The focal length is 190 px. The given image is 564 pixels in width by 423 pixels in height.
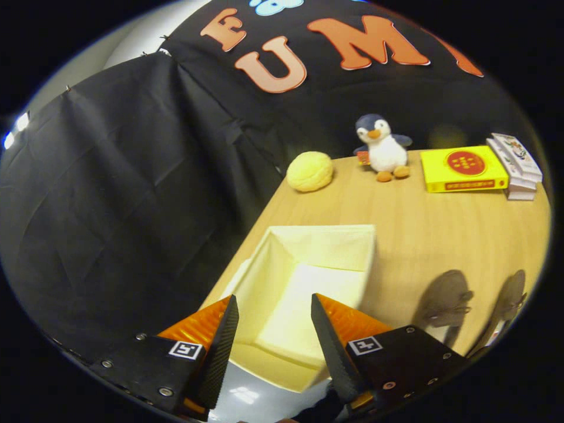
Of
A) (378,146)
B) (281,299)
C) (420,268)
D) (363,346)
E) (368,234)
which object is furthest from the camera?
(378,146)

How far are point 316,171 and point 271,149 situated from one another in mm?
558

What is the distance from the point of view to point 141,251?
0.621 m

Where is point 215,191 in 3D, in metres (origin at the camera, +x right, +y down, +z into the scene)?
(-0.329, -0.116, 0.922)

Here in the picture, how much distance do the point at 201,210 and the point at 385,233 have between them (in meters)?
0.774

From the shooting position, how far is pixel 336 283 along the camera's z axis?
0.349 m

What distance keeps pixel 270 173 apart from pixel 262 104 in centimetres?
46.6

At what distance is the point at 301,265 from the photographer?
1.361ft

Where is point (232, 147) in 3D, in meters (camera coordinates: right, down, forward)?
(-0.265, -0.405, 0.974)

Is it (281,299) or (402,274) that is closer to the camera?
(402,274)

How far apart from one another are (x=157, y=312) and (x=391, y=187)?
1058 mm

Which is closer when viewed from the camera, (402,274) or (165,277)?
(402,274)

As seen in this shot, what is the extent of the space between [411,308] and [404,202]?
0.995 feet

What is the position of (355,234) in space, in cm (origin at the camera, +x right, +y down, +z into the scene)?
(10.4, 3.6, 25.7)

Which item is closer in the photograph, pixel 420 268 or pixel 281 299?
pixel 420 268

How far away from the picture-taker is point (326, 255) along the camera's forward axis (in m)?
0.343

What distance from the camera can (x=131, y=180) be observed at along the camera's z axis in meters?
0.611

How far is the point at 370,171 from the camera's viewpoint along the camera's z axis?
583 millimetres

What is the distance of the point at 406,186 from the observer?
462mm

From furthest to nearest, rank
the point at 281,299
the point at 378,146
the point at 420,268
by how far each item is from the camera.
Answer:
the point at 378,146
the point at 281,299
the point at 420,268

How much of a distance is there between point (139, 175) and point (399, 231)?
93.3 centimetres

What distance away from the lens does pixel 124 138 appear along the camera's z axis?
1.876 feet

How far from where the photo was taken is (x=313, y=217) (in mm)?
576
